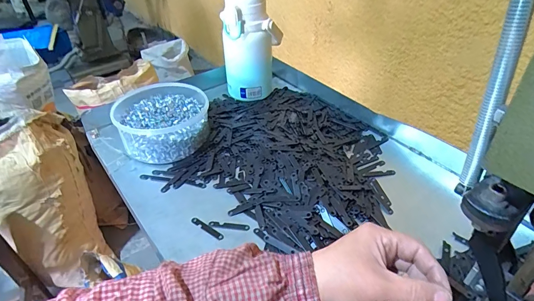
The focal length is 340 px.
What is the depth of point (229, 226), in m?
0.431
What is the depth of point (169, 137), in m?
0.531
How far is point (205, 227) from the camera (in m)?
0.426
